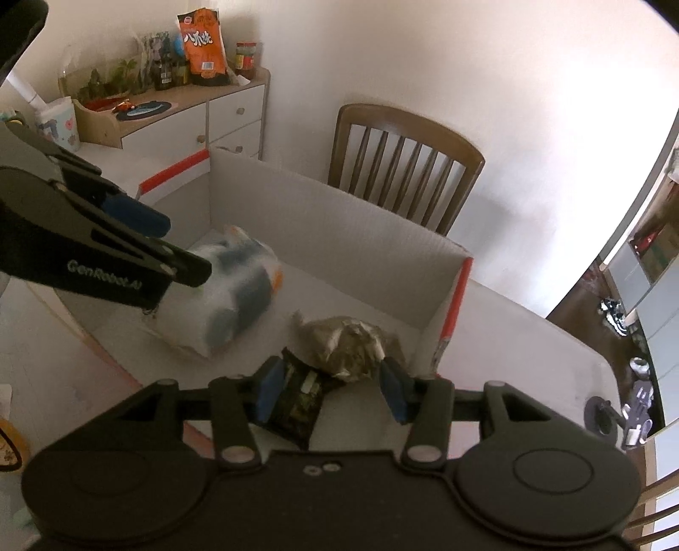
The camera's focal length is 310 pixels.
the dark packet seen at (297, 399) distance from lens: 21 centimeters
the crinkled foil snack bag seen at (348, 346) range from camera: 23 centimeters
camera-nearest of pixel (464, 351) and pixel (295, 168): Pixel (464, 351)
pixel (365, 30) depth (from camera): 68 centimeters
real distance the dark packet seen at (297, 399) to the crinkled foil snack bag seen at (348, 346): 5 centimeters
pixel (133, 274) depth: 10 centimeters
